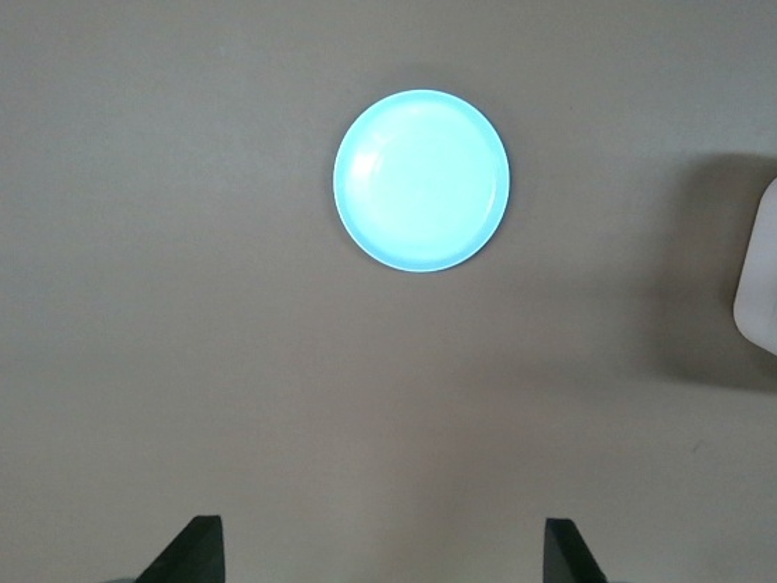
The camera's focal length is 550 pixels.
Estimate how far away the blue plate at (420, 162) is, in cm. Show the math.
Actual span ≈ 18.5 cm
Edge pixels: (357, 244), (484, 117)
Span in the image = √((484 - 357)² + (244 - 117)²) = 180 px
Distance from the camera = focal length × actual span / span in the image = 550 × 18.5 / 180 = 56.5 cm
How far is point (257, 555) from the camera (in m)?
0.71
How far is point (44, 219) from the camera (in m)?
0.61
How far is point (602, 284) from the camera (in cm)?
61.1
